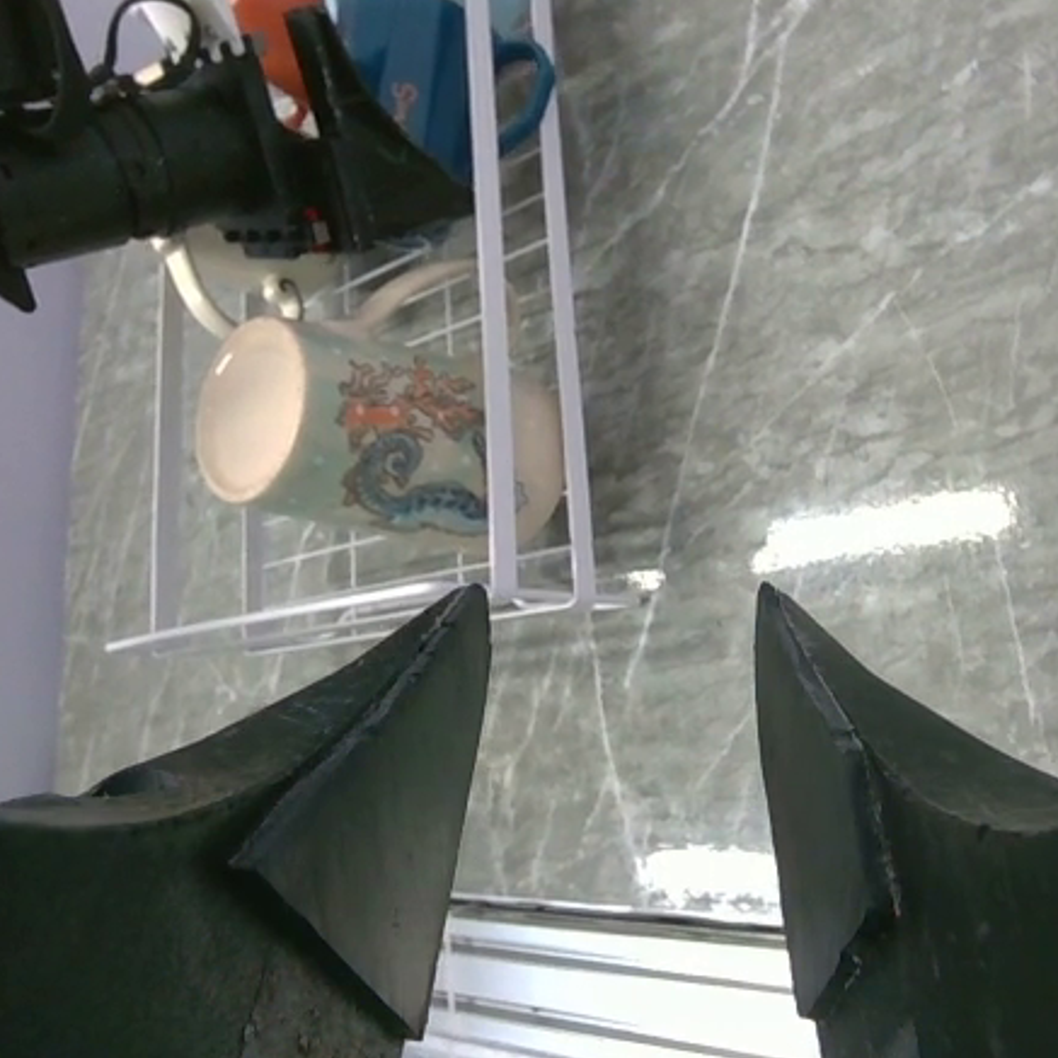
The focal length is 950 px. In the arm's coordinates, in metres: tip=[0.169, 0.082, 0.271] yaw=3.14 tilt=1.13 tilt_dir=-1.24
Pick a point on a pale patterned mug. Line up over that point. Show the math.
Pale patterned mug: at (332, 427)
Where the gripper would land: (1047, 630)
Gap right in the image ≈ -0.208 m
Gap up in the image ≈ 0.075 m
Image right, in the arm's axes = (cos(yaw), sin(yaw)) = (cos(3.14), sin(3.14)) = (-1.000, 0.002)
Image up, in the arm's axes = (-sin(yaw), cos(yaw)) = (-0.002, -1.000)
Move = gap right × image right + gap up × image up = -0.208 × (-1.000, 0.002) + 0.075 × (-0.002, -1.000) = (0.208, -0.075) m
New position = tip + move = (0.169, 0.082) + (0.208, -0.075) = (0.377, 0.007) m
Length of the move = √(0.208² + (-0.075)²) = 0.221 m
Already lined up (within 0.02 m)? 0.221 ≥ 0.02, so no
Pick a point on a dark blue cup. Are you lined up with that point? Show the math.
Dark blue cup: at (403, 35)
Where the gripper would land: (1047, 630)
Gap right in the image ≈ -0.246 m
Gap up in the image ≈ 0.281 m
Image right, in the arm's axes = (cos(yaw), sin(yaw)) = (cos(3.14), sin(3.14)) = (-1.000, 0.002)
Image up, in the arm's axes = (-sin(yaw), cos(yaw)) = (-0.002, -1.000)
Move = gap right × image right + gap up × image up = -0.246 × (-1.000, 0.002) + 0.281 × (-0.002, -1.000) = (0.245, -0.281) m
New position = tip + move = (0.169, 0.082) + (0.245, -0.281) = (0.414, -0.199) m
Length of the move = √(0.245² + (-0.281)²) = 0.373 m
Lined up (within 0.02 m)? 0.373 ≥ 0.02, so no
